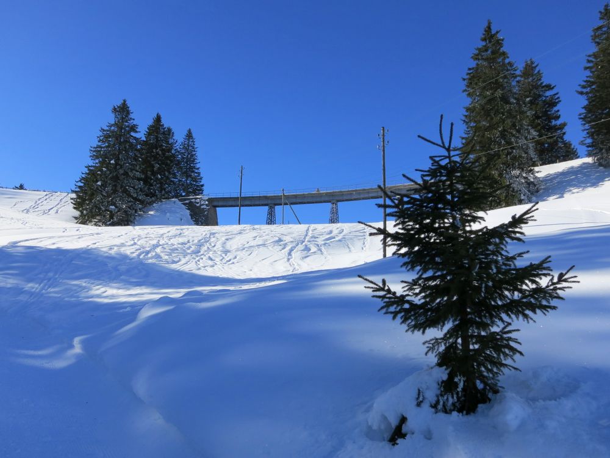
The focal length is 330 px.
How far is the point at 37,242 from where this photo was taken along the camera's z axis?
17.4m

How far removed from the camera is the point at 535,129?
103 ft

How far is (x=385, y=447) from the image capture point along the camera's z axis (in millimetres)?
2477

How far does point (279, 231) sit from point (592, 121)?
87.0 feet

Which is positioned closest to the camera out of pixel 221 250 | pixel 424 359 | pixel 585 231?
pixel 424 359

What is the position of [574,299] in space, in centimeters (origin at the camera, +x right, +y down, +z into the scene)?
(342, 90, 423)

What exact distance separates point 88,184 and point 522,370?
124ft

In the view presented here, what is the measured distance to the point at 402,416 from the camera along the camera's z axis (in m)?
2.57

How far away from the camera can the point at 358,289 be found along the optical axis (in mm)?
6348

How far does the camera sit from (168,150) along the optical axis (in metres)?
40.5

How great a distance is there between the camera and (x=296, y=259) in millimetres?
18875

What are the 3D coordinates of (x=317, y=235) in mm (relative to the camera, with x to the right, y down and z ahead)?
(903, 463, 24016)

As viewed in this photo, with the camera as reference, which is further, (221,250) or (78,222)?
(78,222)

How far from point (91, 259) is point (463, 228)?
55.7ft

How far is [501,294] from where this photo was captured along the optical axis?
7.97 feet

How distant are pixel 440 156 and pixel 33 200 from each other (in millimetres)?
46042

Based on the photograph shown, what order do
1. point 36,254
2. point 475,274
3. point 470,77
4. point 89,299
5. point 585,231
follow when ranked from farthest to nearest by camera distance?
1. point 470,77
2. point 36,254
3. point 89,299
4. point 585,231
5. point 475,274

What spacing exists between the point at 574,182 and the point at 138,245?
30100 millimetres

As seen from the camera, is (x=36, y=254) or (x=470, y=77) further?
(x=470, y=77)

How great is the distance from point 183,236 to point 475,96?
80.0 feet

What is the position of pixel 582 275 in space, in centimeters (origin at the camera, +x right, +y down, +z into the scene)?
(410, 69, 490)

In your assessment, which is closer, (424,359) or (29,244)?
(424,359)

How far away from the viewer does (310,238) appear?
23.3m
